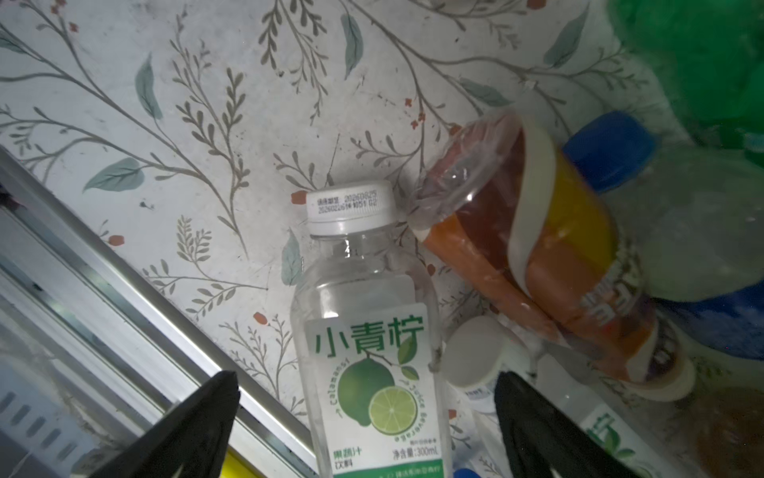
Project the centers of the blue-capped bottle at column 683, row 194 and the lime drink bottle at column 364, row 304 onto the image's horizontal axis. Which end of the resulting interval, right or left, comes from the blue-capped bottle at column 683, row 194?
Right
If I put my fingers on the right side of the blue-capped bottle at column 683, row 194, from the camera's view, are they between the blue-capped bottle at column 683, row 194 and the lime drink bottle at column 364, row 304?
No
